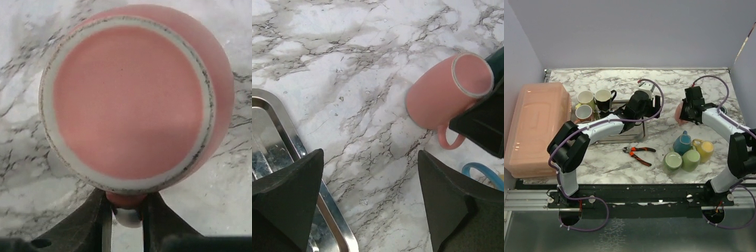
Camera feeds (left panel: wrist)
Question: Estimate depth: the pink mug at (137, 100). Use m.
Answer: Roughly 0.093 m

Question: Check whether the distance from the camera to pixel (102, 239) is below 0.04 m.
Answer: No

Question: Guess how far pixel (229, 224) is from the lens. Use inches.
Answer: Roughly 8.1 in

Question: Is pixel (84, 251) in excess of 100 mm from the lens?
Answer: No

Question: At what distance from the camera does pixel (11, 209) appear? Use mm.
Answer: Roughly 238 mm

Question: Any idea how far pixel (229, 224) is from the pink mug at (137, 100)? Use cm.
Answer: Roughly 15.7 cm

